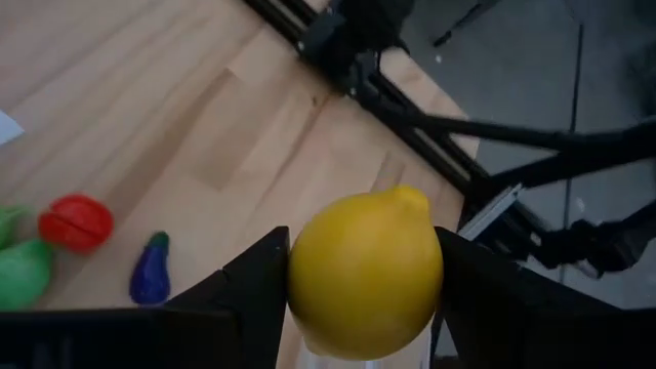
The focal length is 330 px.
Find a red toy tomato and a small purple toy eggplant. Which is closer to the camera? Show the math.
Red toy tomato: at (77, 222), depth ≈ 28.4 cm
Small purple toy eggplant: at (150, 284), depth ≈ 31.9 cm
Comparison: 28.4 < 31.9
Answer: red toy tomato
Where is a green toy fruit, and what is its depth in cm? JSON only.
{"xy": [23, 274], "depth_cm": 26.4}
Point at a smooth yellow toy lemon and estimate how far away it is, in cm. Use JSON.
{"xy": [366, 276], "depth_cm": 8.2}
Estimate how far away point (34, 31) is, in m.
0.35
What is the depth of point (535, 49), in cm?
299.0
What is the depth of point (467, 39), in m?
2.43
